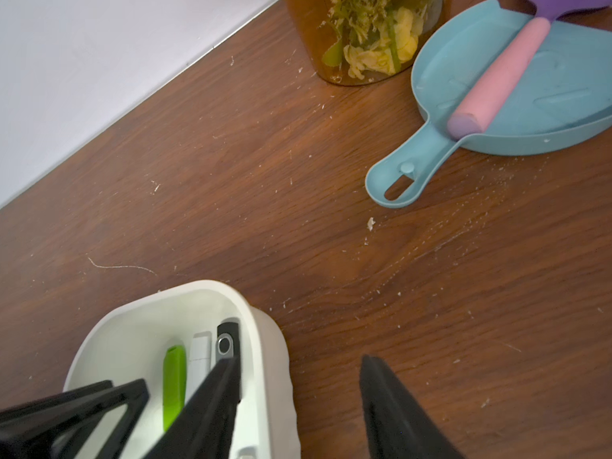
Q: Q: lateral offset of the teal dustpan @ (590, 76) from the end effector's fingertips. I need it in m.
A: right: 0.212 m
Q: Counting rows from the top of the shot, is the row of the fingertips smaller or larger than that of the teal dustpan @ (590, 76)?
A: larger
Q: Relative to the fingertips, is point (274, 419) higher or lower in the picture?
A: lower
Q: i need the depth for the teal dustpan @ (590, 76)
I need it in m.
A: 0.189 m
